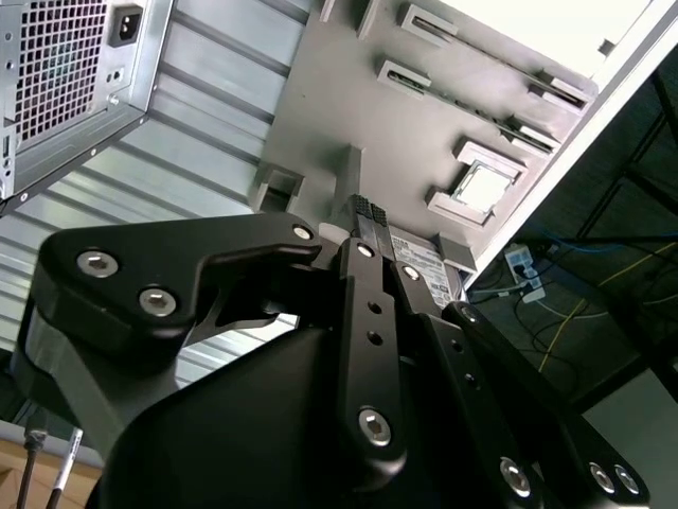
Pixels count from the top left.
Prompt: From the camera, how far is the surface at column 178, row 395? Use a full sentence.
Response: Looking through the camera, the surface at column 178, row 395 is about 2.5 inches away.

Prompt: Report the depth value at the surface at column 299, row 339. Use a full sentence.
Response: In this image, the depth of the surface at column 299, row 339 is roughly 3.4 inches.

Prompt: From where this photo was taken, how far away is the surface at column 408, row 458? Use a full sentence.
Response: Seen from the camera, the surface at column 408, row 458 lies at a depth of 2.8 inches.

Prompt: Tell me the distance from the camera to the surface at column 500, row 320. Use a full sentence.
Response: The camera is separated from the surface at column 500, row 320 by 58.6 inches.

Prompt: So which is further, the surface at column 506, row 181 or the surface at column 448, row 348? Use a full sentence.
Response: Measured from the camera, the farther of the surface at column 506, row 181 and the surface at column 448, row 348 is the surface at column 506, row 181.

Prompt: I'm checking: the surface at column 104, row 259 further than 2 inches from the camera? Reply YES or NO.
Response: YES

